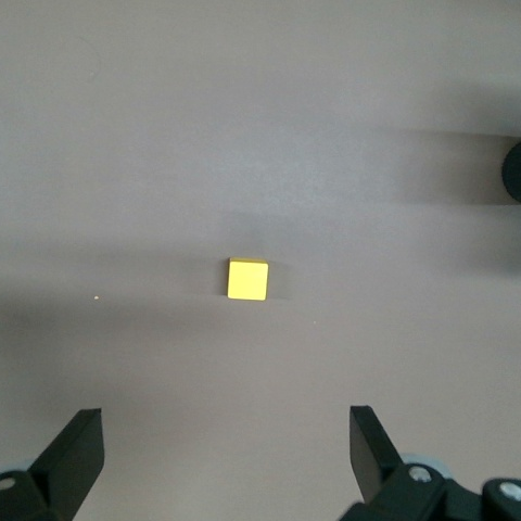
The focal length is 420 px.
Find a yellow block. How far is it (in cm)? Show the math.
Pixel: (248, 277)
Opposite edges: (246, 298), (249, 258)
Span in the image = sqrt((249 - 246)^2 + (298 - 258)^2) = 40 px
Actual span: about 5.3 cm
Distance = focal length * actual span / span in the image = 420 * 5.3 / 40 = 55.6 cm
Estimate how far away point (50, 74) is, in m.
0.545
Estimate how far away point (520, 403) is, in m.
0.650
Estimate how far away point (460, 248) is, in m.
0.611
